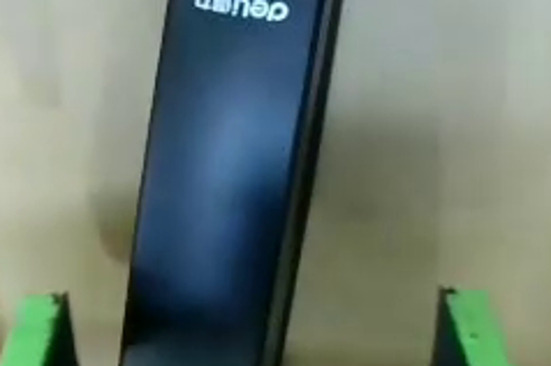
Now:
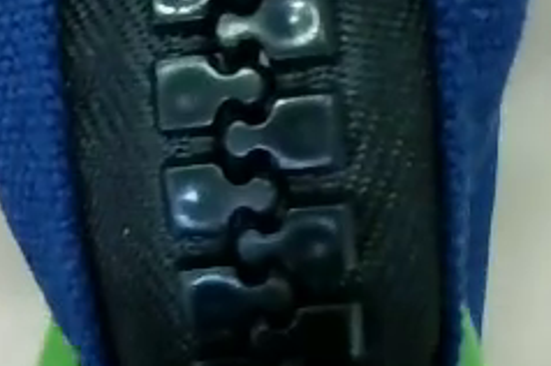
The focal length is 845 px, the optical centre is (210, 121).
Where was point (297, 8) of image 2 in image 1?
moved
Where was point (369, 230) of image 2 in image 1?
moved
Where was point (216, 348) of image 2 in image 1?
moved
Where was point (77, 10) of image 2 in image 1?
moved
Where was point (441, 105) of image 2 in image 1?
moved
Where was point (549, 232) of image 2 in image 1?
out of view
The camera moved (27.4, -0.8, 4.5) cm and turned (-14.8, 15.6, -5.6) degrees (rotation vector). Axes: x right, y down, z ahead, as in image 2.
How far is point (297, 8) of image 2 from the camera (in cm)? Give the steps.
Same point in image 1: it moved, so can't triangulate
Depth by eye ~ 6.5 cm
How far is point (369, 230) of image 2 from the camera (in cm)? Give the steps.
Same point in image 1: it moved, so can't triangulate
Depth by eye ~ 6.8 cm
